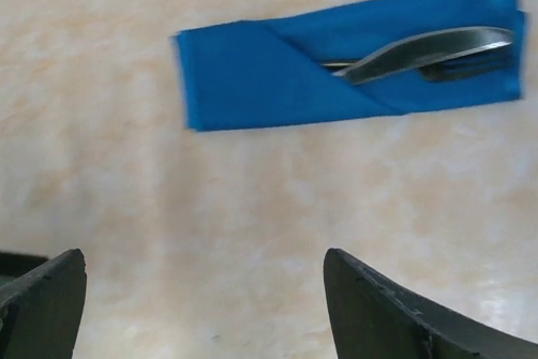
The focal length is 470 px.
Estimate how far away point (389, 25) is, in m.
0.33
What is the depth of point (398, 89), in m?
0.33
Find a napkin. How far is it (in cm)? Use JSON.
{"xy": [255, 77], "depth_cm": 36.6}
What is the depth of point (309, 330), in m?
0.35
